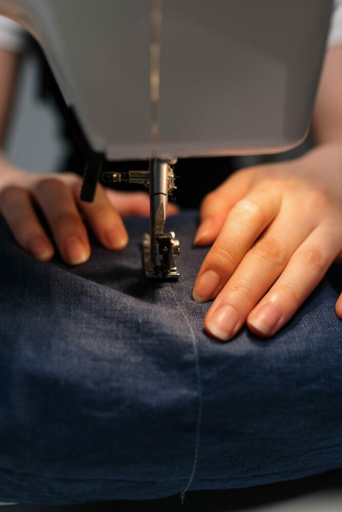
- The presser foot seen at column 161, row 256 and the spot at pixel column 316, row 14: which one is nearer to the camera?
- the spot at pixel column 316, row 14
- The spot at pixel column 91, row 316 and the spot at pixel column 198, row 243: which one is nearer to the camera?
- the spot at pixel column 91, row 316
- Measure how far the spot at pixel column 198, row 243 and the presser foot seen at column 161, row 256 are from each other.
- around 5.1 centimetres
- What's the z-distance of the spot at pixel column 106, row 277 from the camera?
- around 33.4 centimetres
- What's the as-the-crow-flies distance from the spot at pixel column 91, row 316 to the spot at pixel column 106, row 277?
- around 3.9 centimetres
